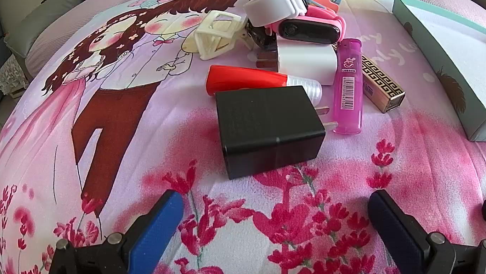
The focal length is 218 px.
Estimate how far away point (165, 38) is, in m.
0.213
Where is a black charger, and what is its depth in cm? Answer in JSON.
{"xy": [269, 127], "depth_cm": 10.3}
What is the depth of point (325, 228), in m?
0.095
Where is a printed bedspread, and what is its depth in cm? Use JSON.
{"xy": [276, 204], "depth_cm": 10.3}
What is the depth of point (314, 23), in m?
0.138
